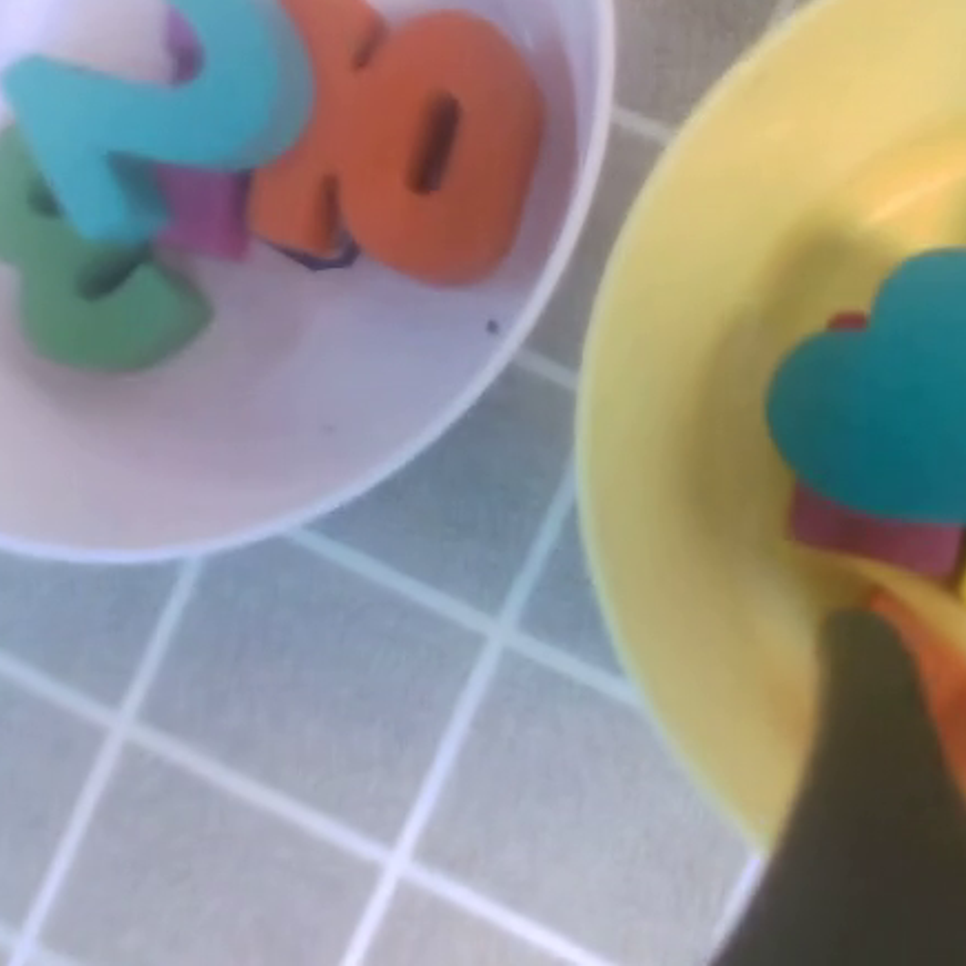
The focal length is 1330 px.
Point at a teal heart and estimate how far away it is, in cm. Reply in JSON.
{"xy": [922, 391], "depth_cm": 16.8}
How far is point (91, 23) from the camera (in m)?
0.21
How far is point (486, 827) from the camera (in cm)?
20.1
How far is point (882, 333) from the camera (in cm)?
16.9
